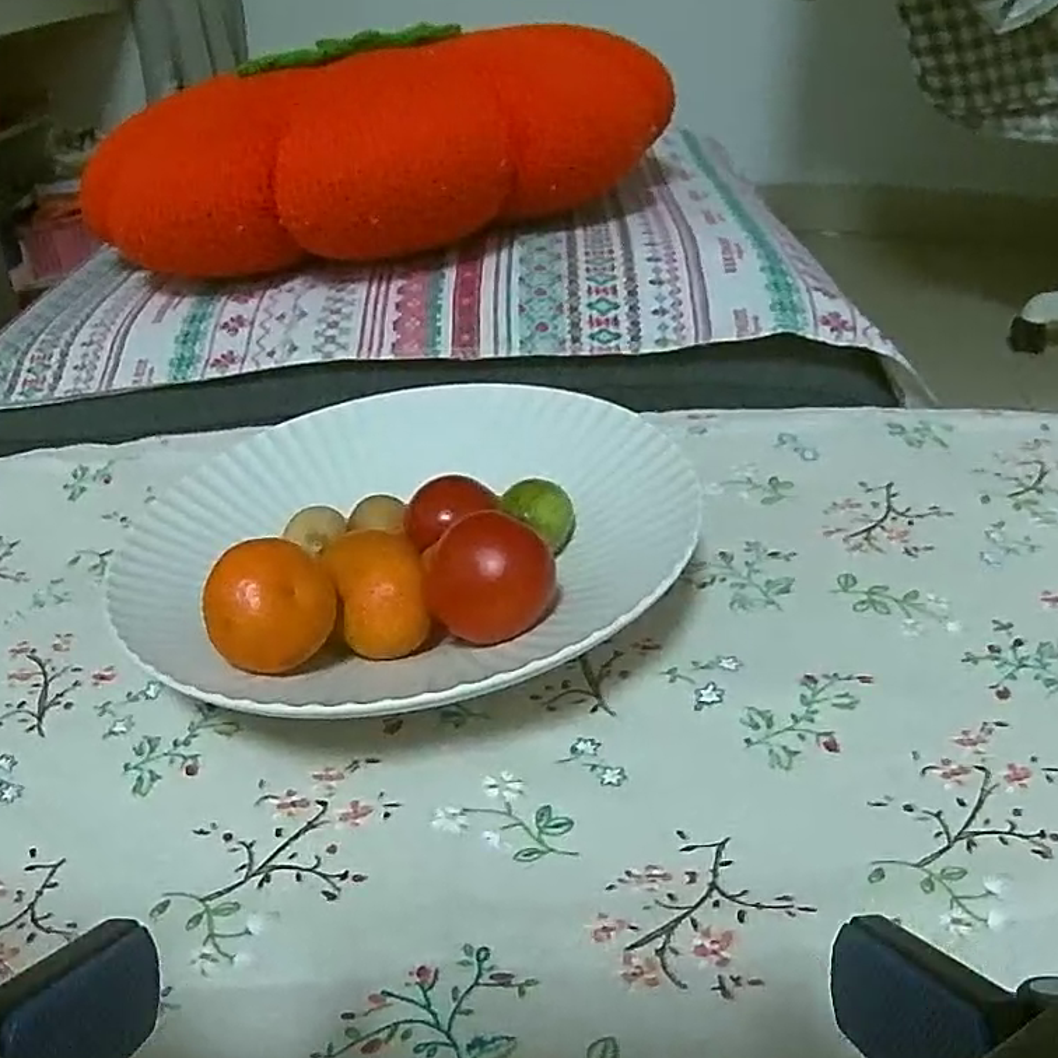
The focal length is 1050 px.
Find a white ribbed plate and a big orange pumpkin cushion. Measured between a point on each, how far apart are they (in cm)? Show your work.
White ribbed plate: at (638, 500), depth ≈ 36.6 cm
Big orange pumpkin cushion: at (398, 146), depth ≈ 46.7 cm
Offset in the image plane ≈ 22.3 cm
Depth offset = 46.7 − 36.6 = 10.1 cm
Total distance = √(offset in the image plane² + depth offset²) = √(22.3² + 10.1²) = 24.5 cm
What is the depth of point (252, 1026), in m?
0.250
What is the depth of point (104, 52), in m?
1.624
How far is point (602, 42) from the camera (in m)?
0.541
